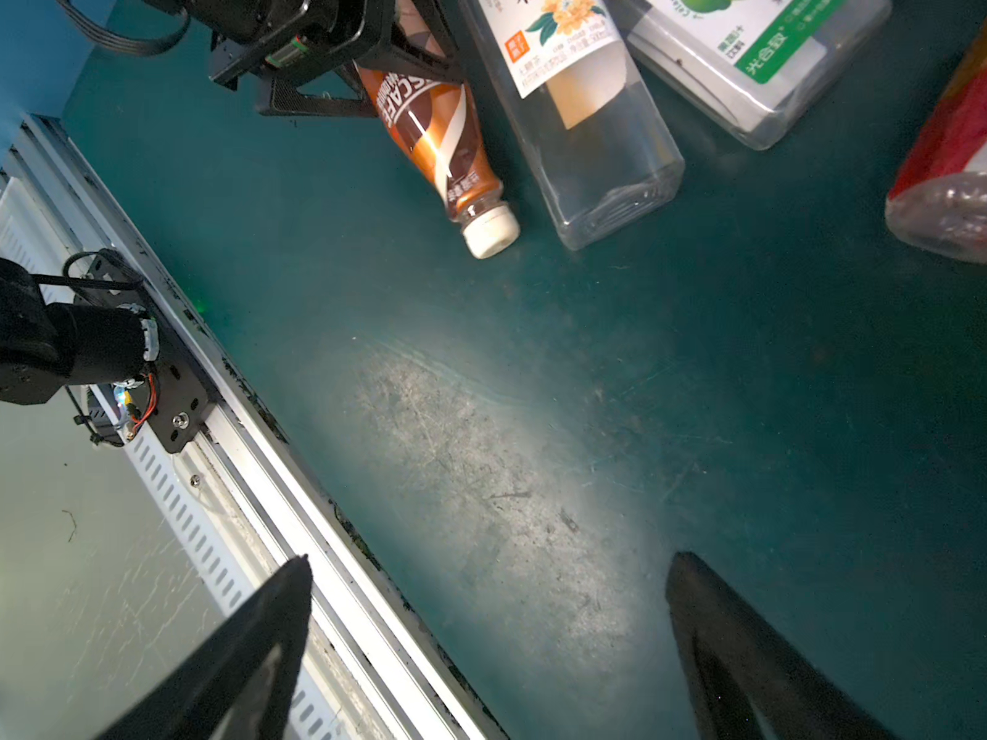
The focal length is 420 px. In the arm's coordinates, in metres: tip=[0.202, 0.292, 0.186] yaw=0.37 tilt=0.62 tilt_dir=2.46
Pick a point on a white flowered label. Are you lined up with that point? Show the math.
White flowered label: pixel (547, 32)
Spot straight below the gripper: (570, 448)
Offset right in the picture ≈ -0.002 m
Offset up in the picture ≈ 0.212 m
Picture right, in the arm's axes = (cos(yaw), sin(yaw)) = (cos(0.37), sin(0.37)) = (0.932, 0.362)
Picture up, in the arm's axes = (-sin(yaw), cos(yaw)) = (-0.362, 0.932)
Move = offset right × picture right + offset up × picture up = -0.002 × (0.932, 0.362) + 0.212 × (-0.362, 0.932) = (-0.079, 0.197) m
Goal = tip + move = (0.202, 0.292) + (-0.079, 0.197) = (0.123, 0.489) m
Length of the move = √((-0.079)² + 0.197²) = 0.212 m
Lined up (within 0.02 m)? 0.212 ≥ 0.02, so no
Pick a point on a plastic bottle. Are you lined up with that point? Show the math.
Plastic bottle: pixel (588, 127)
Spot straight below the gripper: (570, 448)
Offset right in the picture ≈ 0.018 m
Offset up in the picture ≈ 0.162 m
Picture right, in the arm's axes = (cos(yaw), sin(yaw)) = (cos(0.37), sin(0.37)) = (0.932, 0.362)
Picture up, in the arm's axes = (-sin(yaw), cos(yaw)) = (-0.362, 0.932)
Move = offset right × picture right + offset up × picture up = 0.018 × (0.932, 0.362) + 0.162 × (-0.362, 0.932) = (-0.042, 0.158) m
Goal = tip + move = (0.202, 0.292) + (-0.042, 0.158) = (0.160, 0.450) m
Length of the move = √((-0.042)² + 0.158²) = 0.163 m
Lined up (within 0.02 m)? 0.163 ≥ 0.02, so no
